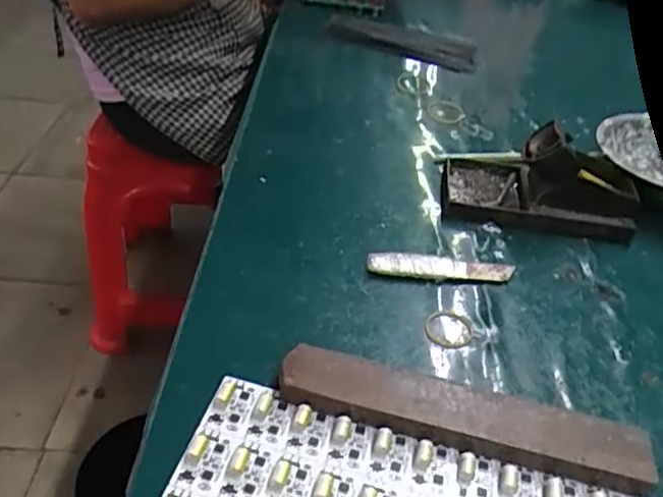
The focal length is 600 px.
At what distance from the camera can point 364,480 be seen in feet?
1.005

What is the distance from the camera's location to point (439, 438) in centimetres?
32.1

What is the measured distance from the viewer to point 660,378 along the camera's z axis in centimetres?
37.4

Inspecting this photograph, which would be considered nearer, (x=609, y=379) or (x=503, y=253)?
(x=609, y=379)

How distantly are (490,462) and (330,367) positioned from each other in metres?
0.098

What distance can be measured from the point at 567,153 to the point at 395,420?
244 mm

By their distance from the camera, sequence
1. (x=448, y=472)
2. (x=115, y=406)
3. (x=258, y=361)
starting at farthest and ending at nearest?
(x=115, y=406) → (x=258, y=361) → (x=448, y=472)

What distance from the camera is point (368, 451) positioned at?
318 millimetres

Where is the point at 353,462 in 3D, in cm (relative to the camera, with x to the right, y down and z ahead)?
(1.2, 11.1, 31.3)

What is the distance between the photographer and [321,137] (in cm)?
52.3

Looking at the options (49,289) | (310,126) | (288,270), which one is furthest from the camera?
(49,289)

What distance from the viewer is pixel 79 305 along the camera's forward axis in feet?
4.374

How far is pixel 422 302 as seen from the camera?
1.328 feet

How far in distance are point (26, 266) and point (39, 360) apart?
0.270 m

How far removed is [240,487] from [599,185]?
337 mm

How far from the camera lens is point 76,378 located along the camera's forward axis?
115.4 cm

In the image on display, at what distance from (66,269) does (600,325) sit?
1.242 meters

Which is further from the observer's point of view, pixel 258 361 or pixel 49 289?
pixel 49 289

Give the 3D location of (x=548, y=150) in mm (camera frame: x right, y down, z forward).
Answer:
(161, -73, 448)

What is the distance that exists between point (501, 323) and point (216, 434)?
195 mm

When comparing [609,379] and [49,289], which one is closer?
[609,379]

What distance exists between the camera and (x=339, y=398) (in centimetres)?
32.5

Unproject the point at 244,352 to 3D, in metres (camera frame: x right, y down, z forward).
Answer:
(-0.053, 0.063, 0.367)
